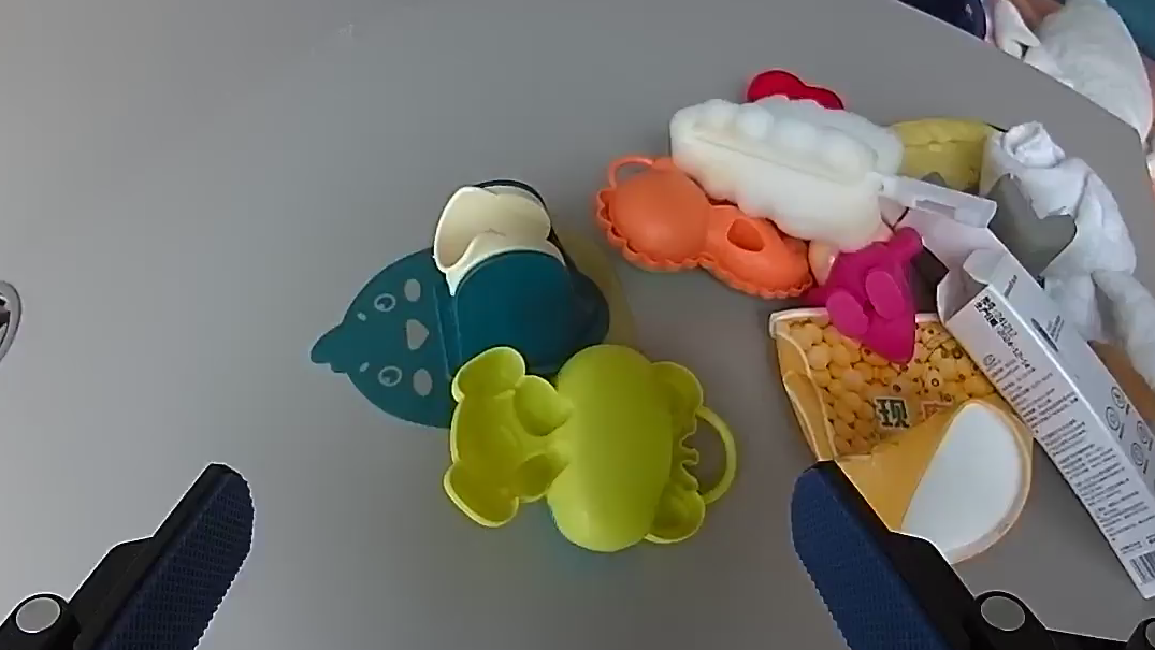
Input: Is the breadth of the lime green toy at x=597, y=444 smaller than 100mm? Answer in JSON.
Output: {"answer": true}
Input: Roughly how far is the box at x=997, y=313 from the lime green toy at x=597, y=444 in the actual scene? I need it in millimetres. Answer in JSON.
Output: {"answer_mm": 131}
Input: depth of the box at x=997, y=313
I need it in millimetres. Answer in JSON.
Output: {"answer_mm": 166}
